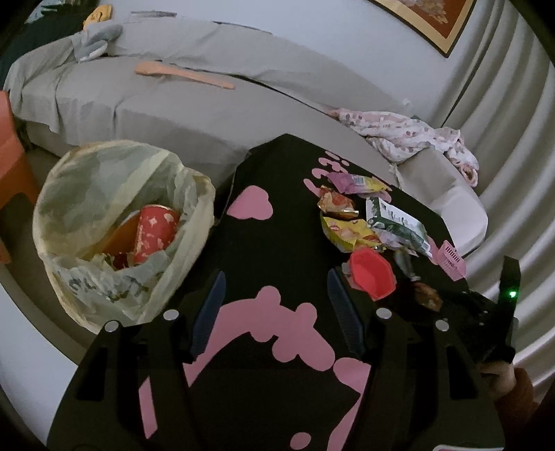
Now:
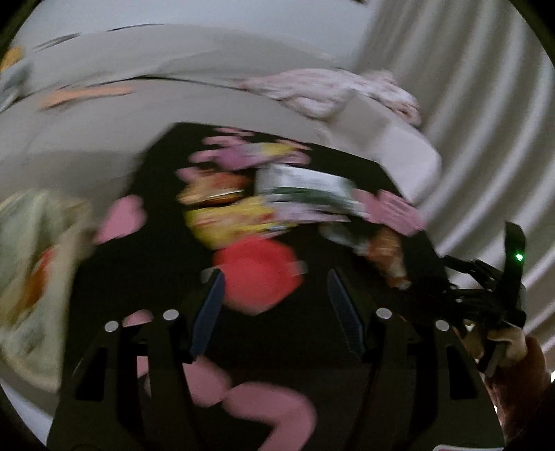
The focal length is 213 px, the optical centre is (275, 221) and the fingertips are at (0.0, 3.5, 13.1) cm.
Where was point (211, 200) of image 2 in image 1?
[338, 213]
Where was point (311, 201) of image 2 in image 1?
[399, 234]
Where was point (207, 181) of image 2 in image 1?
[329, 196]
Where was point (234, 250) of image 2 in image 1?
[358, 256]
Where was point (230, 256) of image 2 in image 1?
[355, 260]
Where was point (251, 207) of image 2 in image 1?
[362, 227]
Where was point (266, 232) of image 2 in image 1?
[374, 249]
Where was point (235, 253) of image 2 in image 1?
[358, 258]
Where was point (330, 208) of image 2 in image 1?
[409, 243]
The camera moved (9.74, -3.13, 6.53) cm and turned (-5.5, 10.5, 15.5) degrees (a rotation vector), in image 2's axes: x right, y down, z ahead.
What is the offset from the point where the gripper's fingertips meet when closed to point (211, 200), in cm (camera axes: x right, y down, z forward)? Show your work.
Match in image 1: (338, 213)
Lens distortion: small
Corrected for the turn = (338, 213) rotated by (5.5, -10.5, -15.5) degrees = (291, 182)
Disparity in x = 291 - 211 = 80 px
Pixels from centre = 291 - 275 = 16 px
Depth = (focal length · move right - pixels from centre · move ahead) / disparity = (213 · 9.74 - 16 · 6.53) / 80 = (2074.62 - 104.48) / 80 = 1970.14 / 80 = 24.6 cm
Right of the camera ≈ -7.7 cm
Down from the camera ≈ -2.5 cm
Offset = (right, down, depth) - fingertips = (-7.7, -2.5, 24.6) - (0.0, 3.5, 13.1) = (-7.7, -6.0, 11.5) cm
Between the fingers? no
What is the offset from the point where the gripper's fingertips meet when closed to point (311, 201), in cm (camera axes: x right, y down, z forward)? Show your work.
Match in image 1: (399, 234)
Lens distortion: too large to triangulate
Depth ≈ 28.3 cm
Right of the camera = (x - centre x) · depth / focal length = (311 - 275) · 28.3 / 213 = 4.8 cm
Down from the camera = (y - centre y) · depth / focal length = (201 - 221) · 28.3 / 213 = -2.7 cm
Offset = (right, down, depth) - fingertips = (4.8, -2.7, 28.3) - (0.0, 3.5, 13.1) = (4.8, -6.2, 15.2) cm
Between the fingers? no
